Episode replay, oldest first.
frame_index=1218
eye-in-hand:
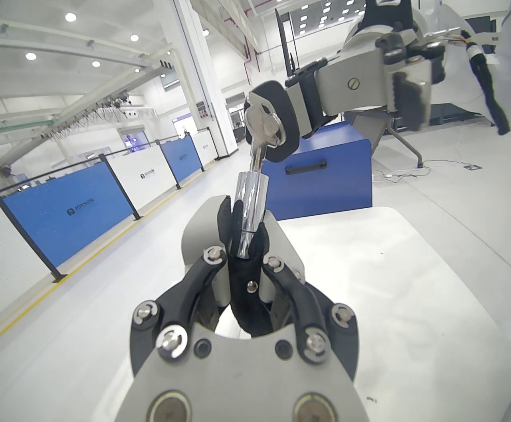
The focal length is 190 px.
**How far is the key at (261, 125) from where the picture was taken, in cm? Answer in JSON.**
{"result_cm": 12}

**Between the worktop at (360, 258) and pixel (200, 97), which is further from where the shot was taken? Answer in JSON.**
{"result": "pixel (200, 97)"}

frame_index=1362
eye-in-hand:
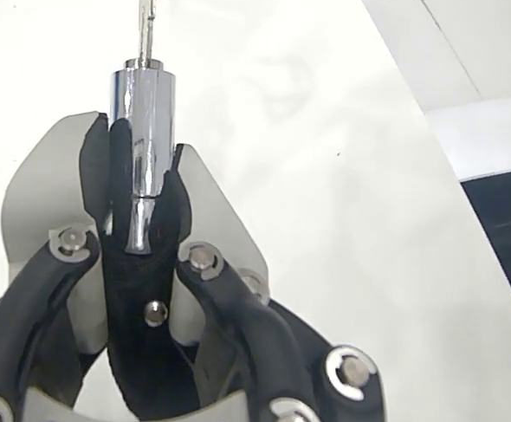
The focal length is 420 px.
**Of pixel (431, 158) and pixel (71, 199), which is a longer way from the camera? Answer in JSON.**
{"result": "pixel (431, 158)"}

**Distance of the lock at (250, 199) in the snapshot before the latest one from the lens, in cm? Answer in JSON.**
{"result_cm": 12}

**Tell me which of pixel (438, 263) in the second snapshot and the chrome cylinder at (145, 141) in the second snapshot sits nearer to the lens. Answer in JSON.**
{"result": "chrome cylinder at (145, 141) in the second snapshot"}

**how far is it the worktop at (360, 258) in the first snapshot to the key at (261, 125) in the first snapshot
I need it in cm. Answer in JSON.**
{"result_cm": 46}

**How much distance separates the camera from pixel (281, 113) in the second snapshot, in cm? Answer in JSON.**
{"result_cm": 35}

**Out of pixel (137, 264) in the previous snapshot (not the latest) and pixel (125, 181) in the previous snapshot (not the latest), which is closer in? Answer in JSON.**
{"result": "pixel (137, 264) in the previous snapshot (not the latest)"}

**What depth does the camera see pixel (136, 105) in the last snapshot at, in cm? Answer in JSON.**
{"result_cm": 11}

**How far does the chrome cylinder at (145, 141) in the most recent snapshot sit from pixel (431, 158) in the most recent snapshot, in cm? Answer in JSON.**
{"result_cm": 30}

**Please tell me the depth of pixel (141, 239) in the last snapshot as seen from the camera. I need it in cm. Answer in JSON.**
{"result_cm": 10}

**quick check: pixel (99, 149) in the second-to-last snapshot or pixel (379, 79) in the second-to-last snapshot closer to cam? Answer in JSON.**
{"result": "pixel (379, 79) in the second-to-last snapshot"}

